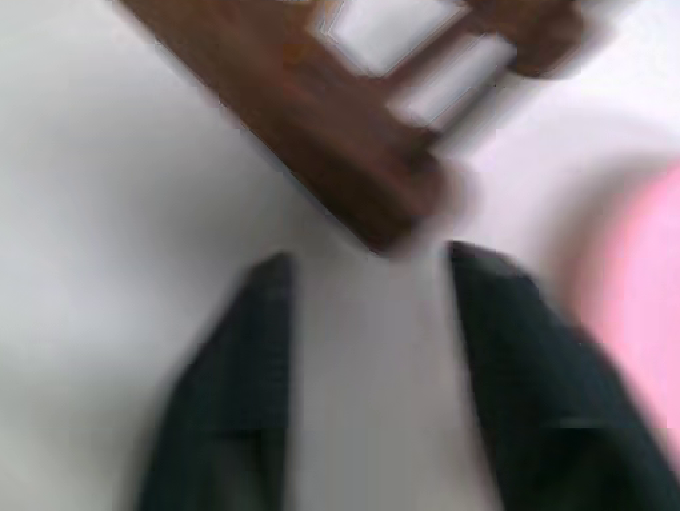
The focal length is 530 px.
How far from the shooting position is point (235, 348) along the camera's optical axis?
0.230 feet

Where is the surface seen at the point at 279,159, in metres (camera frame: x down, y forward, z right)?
(-0.022, 0.117, -0.014)

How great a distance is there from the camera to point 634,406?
6.6cm

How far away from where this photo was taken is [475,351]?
78mm

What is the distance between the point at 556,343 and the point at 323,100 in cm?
6.5

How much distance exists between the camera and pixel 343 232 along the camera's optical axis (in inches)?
4.77

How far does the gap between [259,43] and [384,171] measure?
0.121ft

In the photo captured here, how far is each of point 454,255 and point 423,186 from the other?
2.5cm

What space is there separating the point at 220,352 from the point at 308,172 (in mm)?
57

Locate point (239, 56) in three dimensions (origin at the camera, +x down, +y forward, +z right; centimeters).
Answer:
(-4.1, 10.6, -2.1)

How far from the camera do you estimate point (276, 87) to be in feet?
0.342

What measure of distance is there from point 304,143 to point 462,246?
40 millimetres

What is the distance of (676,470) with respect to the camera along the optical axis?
0.207ft

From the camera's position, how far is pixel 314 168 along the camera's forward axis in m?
0.115

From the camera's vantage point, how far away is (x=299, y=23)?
9.9 cm

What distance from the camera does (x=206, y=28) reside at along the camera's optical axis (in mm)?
107

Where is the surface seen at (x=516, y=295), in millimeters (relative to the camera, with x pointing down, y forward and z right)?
(6, 77, 25)
